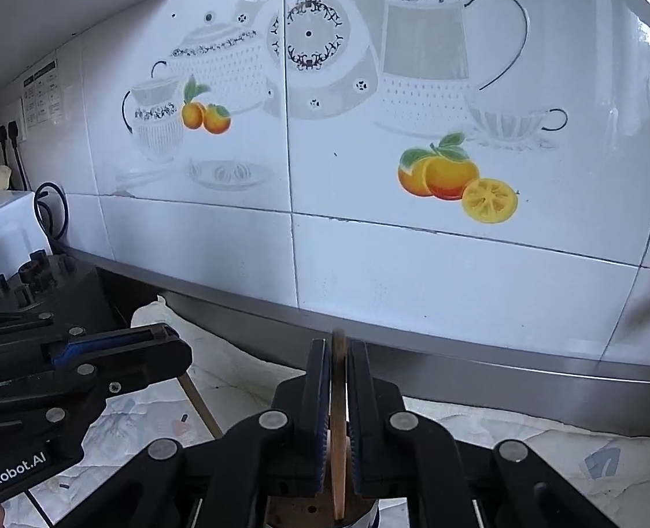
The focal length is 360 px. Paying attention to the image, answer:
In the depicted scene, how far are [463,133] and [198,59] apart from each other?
259mm

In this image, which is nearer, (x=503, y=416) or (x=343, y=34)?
(x=343, y=34)

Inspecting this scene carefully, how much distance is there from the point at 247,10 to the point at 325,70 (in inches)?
3.90

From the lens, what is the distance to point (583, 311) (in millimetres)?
261

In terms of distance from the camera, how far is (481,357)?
305 millimetres

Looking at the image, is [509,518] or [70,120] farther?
[70,120]

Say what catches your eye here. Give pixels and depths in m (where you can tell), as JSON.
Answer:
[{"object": "wall cabinet", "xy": [15, 7]}, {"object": "black appliance", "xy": [43, 286], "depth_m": 0.335}, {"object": "white box", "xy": [9, 227]}, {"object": "lighter wooden utensil", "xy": [338, 457], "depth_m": 0.133}]

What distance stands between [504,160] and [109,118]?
0.453m

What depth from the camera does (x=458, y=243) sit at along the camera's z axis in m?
0.286

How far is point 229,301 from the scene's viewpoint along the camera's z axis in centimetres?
40.0

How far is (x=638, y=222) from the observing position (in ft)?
0.682

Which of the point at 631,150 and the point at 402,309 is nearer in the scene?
the point at 631,150

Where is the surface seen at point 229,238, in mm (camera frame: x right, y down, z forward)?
(-104, -28, 378)

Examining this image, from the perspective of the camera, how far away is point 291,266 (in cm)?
36.3

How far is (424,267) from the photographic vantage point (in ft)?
1.009

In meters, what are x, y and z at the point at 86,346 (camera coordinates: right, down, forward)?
(-0.099, 0.035, 0.121)

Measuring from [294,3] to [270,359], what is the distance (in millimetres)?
367

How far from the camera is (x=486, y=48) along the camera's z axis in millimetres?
205
